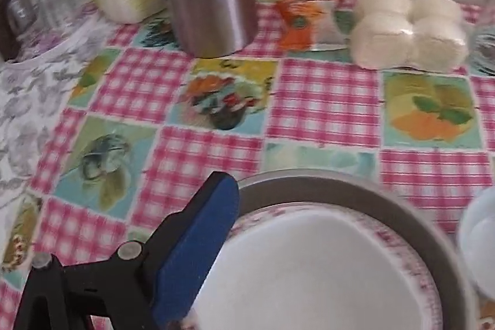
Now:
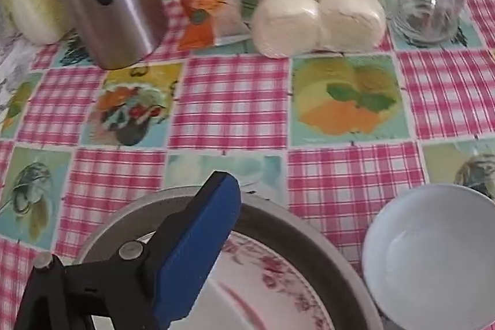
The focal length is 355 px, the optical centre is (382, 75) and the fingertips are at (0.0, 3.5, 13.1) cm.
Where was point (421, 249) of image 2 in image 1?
[494, 238]
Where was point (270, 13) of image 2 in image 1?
[373, 29]
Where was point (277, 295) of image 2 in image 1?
[381, 267]
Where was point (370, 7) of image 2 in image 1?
[458, 35]
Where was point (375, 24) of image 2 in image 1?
[460, 50]
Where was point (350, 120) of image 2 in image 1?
[434, 129]
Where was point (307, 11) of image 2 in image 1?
[405, 32]
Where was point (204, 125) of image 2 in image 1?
[302, 120]
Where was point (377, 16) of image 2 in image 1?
[463, 44]
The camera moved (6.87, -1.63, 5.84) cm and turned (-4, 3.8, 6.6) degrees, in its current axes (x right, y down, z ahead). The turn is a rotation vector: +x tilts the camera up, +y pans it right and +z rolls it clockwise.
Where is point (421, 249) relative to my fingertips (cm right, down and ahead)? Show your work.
Match in image 1: (494, 238)
Lens distortion: too large to triangulate
Estimated depth: about 24.6 cm
Right of the camera: about 3.0 cm
Down from the camera: about 13.2 cm
From the fingertips = (right, down, depth) - fingertips = (3.0, 13.2, 24.6) - (0.0, 3.5, 13.1) = (3.0, 9.7, 11.5) cm
Would the fingertips close on that exact spot? no
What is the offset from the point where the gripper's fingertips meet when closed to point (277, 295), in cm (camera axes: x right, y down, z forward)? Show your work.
Match in image 1: (381, 267)
Lens distortion: too large to triangulate
Estimated depth: about 19.9 cm
Right of the camera: about -7.1 cm
Down from the camera: about 14.9 cm
From the fingertips = (right, down, depth) - fingertips = (-7.1, 14.9, 19.9) - (0.0, 3.5, 13.1) = (-7.1, 11.4, 6.8) cm
Would the fingertips close on that exact spot? no
